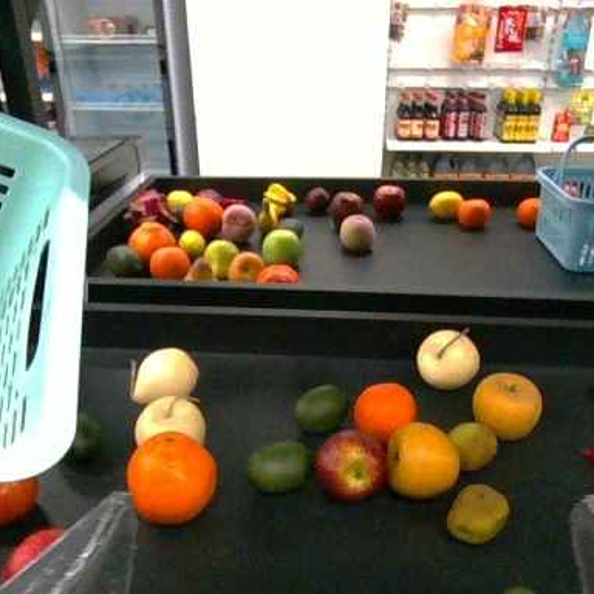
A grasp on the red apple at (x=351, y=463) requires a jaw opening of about 8 centimeters.
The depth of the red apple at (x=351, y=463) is 69 centimeters.
